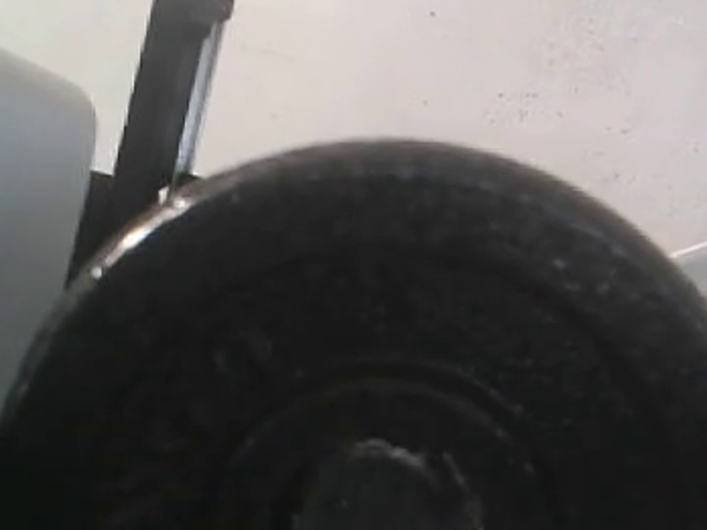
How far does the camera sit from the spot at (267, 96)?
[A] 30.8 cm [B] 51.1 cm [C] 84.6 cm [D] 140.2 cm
[B]
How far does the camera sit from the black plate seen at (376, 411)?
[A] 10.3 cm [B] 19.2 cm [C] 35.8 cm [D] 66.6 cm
[A]
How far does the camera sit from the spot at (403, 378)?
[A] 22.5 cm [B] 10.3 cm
[B]
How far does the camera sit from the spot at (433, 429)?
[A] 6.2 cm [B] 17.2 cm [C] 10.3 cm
[C]
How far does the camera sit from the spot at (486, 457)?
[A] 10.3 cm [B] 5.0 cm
[A]
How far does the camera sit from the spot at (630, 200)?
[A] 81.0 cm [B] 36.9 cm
[B]
